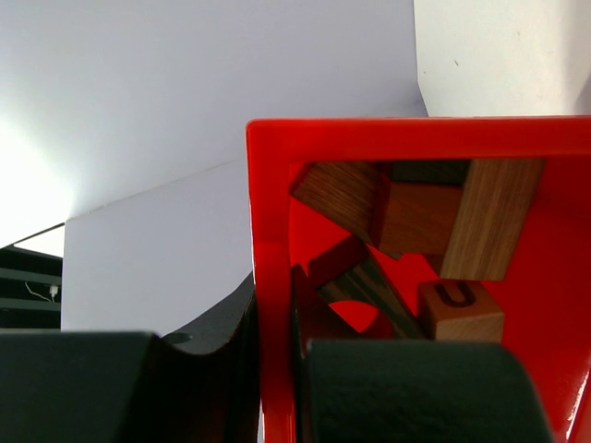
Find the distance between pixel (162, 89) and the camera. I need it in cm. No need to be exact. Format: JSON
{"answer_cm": 53}

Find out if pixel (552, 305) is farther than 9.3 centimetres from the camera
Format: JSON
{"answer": true}

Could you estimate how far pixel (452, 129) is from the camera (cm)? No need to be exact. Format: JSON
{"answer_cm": 9}

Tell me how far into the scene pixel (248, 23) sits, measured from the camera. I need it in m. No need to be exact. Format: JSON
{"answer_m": 0.45}

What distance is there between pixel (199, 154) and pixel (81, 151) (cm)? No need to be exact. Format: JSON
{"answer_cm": 20}

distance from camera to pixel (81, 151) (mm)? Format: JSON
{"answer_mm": 627}

